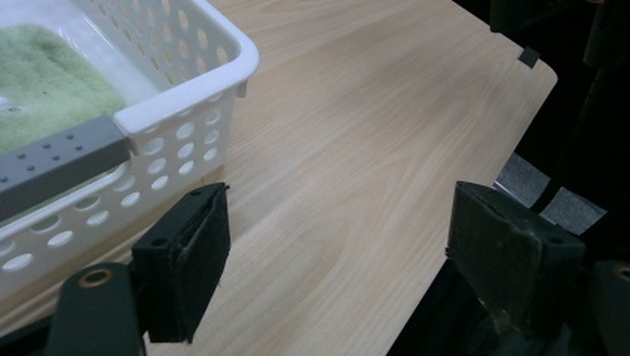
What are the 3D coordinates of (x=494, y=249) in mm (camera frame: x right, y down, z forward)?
(42, 17, 75)

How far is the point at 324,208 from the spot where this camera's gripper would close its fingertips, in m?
0.09

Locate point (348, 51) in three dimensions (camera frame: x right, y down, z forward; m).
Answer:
(0.031, -0.121, 0.305)

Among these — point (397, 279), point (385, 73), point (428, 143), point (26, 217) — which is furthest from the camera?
point (385, 73)

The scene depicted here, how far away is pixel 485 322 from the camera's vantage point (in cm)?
28.2

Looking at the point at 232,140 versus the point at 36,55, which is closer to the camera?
the point at 36,55

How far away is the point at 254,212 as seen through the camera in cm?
18.6

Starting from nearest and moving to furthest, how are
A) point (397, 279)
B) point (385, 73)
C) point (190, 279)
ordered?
1. point (190, 279)
2. point (397, 279)
3. point (385, 73)

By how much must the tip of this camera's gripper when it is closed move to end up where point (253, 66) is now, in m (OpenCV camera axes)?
(-0.035, -0.053, 0.017)

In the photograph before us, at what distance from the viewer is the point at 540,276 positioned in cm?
6.3

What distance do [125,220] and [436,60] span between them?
1.061 feet

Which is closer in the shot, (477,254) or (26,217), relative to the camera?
(477,254)

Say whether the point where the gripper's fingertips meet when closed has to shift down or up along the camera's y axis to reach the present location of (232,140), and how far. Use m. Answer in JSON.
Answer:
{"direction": "up", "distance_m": 0.032}

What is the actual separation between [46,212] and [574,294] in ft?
0.51

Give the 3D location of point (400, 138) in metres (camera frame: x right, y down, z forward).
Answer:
(0.068, -0.032, 0.257)

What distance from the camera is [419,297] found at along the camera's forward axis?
18.6 cm

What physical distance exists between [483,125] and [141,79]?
28.6 centimetres

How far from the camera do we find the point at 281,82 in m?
0.26

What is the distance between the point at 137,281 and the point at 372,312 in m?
0.14

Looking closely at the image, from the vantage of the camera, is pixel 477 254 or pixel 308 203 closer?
pixel 477 254

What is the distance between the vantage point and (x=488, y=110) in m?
0.32

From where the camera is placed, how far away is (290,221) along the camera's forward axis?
0.622 feet

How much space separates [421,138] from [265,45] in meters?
0.15

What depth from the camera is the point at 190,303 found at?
7.1 centimetres

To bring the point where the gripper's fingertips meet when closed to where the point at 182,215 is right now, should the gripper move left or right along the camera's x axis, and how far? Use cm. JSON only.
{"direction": "left", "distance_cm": 4.1}

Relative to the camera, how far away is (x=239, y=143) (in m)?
0.21

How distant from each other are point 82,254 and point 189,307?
0.374 feet
